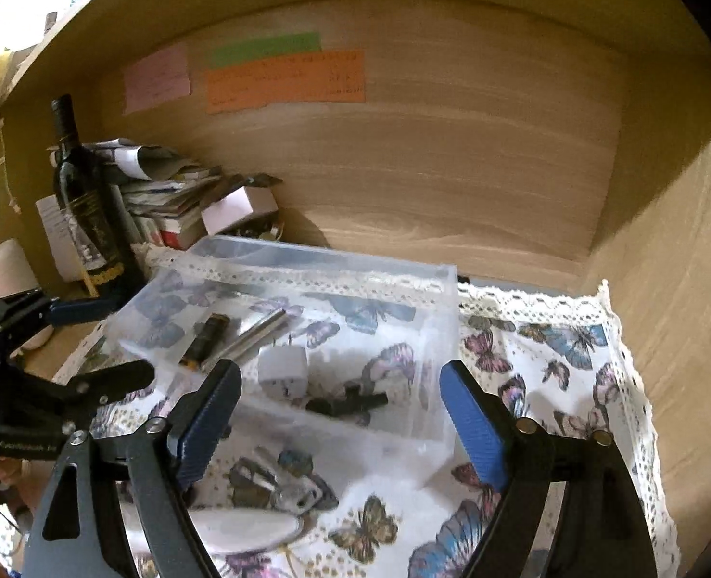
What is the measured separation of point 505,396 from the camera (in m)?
0.221

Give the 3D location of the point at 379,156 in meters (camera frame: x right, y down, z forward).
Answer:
(0.029, -0.152, 0.316)

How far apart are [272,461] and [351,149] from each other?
1.047 feet

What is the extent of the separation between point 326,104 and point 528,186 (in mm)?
252

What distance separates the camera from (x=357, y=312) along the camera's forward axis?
304 mm

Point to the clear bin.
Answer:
(443, 355)

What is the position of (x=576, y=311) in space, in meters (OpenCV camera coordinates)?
(0.258, 0.026, 0.275)

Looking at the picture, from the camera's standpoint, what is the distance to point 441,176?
314mm

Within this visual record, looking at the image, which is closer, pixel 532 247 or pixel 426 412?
pixel 426 412

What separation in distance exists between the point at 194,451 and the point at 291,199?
34.7 cm

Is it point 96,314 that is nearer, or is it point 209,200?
point 96,314

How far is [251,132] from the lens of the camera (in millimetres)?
322

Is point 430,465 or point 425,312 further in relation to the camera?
point 425,312

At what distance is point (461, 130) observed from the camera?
0.277 m

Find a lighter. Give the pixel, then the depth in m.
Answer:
(205, 338), 0.252 m

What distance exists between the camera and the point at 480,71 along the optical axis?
229mm

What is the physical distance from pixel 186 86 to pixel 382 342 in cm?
41.2

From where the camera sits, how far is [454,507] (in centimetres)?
15.1

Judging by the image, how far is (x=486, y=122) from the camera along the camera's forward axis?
26.4 cm
